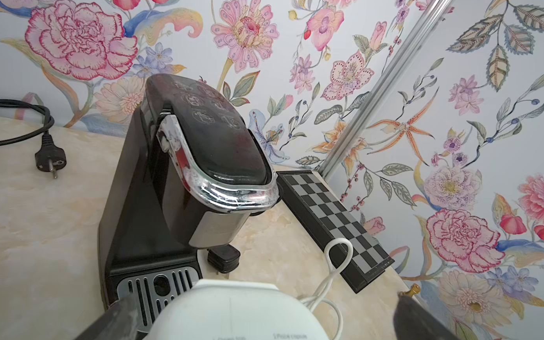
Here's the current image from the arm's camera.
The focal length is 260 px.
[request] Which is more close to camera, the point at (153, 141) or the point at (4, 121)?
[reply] The point at (153, 141).
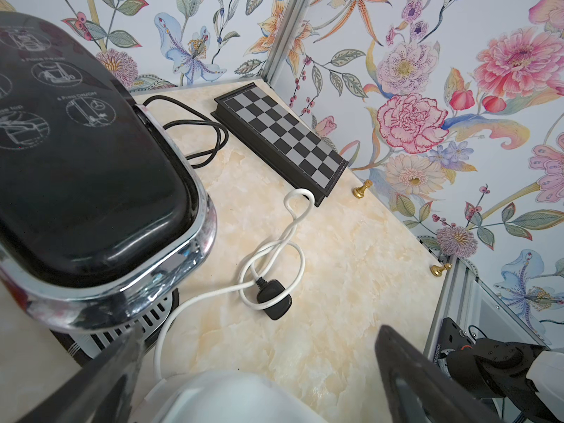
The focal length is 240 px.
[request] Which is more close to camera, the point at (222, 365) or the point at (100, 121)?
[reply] The point at (100, 121).
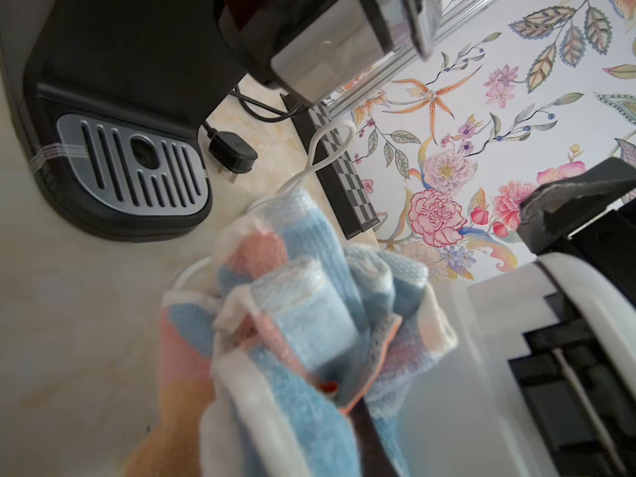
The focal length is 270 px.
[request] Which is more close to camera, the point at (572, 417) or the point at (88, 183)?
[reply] The point at (572, 417).
